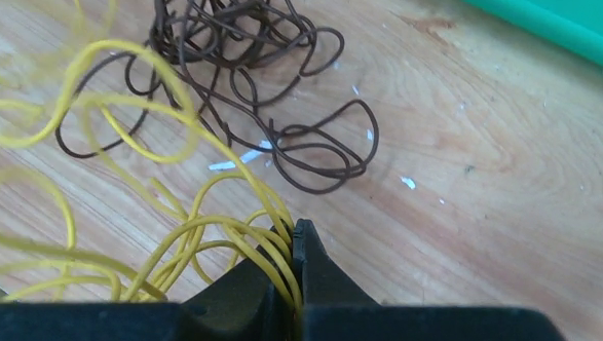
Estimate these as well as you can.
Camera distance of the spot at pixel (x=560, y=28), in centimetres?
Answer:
15.5cm.
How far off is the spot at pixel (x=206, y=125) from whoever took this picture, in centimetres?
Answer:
20.1cm.
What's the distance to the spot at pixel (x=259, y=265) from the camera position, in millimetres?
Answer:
102mm.
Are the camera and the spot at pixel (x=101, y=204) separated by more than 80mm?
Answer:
Yep.
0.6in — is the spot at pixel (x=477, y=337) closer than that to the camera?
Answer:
Nope.
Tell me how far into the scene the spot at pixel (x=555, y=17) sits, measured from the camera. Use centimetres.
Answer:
15.4cm.
